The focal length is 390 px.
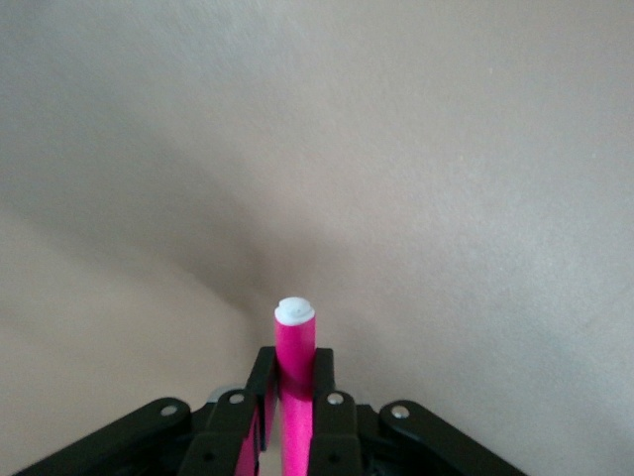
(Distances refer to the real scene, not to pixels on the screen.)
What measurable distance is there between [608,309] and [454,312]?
0.080 m

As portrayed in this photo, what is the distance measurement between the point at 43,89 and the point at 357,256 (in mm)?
177

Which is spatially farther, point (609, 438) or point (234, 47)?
point (609, 438)

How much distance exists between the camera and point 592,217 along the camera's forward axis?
18.8 centimetres

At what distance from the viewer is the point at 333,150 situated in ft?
0.616

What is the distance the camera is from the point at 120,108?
188 millimetres

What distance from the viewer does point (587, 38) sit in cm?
16.9

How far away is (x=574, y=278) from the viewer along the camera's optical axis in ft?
0.644

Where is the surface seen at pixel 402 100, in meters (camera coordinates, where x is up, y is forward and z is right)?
(0.067, 0.180, 0.039)

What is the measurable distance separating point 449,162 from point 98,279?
0.196m

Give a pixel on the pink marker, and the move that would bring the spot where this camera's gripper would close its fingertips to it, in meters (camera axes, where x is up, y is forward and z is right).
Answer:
(294, 366), offset (0.017, -0.024, 0.001)

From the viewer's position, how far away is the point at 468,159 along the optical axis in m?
0.185

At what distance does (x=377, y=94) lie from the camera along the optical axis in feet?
0.591

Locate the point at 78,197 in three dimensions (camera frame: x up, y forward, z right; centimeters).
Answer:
(2.3, 20.0, -12.7)

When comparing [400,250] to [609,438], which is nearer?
[400,250]

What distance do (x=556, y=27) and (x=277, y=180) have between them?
0.470 ft

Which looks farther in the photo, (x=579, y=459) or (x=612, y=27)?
(x=579, y=459)

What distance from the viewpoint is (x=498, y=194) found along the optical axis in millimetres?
188
